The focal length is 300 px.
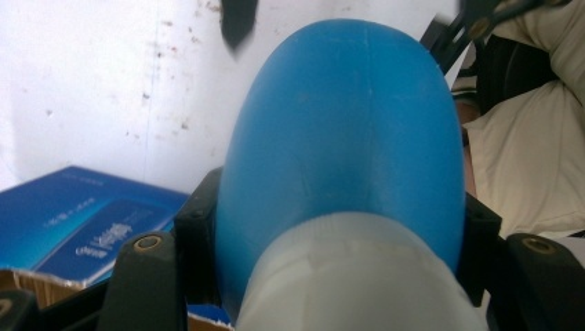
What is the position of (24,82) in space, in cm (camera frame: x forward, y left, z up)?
(32.7, 29.5, 9.2)

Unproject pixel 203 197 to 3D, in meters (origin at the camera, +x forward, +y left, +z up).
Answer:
(0.086, 0.026, -0.009)

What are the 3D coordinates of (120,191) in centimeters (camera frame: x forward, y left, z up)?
(33.0, 19.1, -2.8)

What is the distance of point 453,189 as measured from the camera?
7.1cm

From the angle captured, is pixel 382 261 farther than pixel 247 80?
No

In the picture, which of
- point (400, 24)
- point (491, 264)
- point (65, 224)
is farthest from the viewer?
point (400, 24)

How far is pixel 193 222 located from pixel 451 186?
64mm

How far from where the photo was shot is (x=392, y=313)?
0.147ft

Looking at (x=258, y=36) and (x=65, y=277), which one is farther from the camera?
(x=258, y=36)

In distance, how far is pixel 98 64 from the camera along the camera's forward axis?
0.32 metres

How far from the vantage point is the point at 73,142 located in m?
0.35

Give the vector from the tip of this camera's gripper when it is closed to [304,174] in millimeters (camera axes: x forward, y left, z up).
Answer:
(-46, 7, 5)

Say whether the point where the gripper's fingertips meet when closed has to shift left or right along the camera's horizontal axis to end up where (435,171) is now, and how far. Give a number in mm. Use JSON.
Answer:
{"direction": "right", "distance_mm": 24}

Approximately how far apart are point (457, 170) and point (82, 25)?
374mm

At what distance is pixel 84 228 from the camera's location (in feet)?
0.86

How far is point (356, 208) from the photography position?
67 millimetres

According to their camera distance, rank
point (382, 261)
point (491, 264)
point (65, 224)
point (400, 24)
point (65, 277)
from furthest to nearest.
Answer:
point (400, 24)
point (65, 224)
point (65, 277)
point (491, 264)
point (382, 261)

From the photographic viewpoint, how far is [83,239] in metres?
0.25

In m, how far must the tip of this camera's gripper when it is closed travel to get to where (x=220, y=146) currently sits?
0.25

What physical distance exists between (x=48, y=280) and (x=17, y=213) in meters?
0.09

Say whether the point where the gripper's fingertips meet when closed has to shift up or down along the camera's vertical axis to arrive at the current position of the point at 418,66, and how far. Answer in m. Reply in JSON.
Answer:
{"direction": "up", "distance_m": 0.032}

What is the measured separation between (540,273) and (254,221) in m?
0.06

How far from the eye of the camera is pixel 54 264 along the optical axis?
0.22 meters

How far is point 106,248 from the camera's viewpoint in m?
0.24

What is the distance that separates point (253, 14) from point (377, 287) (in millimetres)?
302

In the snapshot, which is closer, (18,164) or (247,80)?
(247,80)

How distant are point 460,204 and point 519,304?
0.02 meters
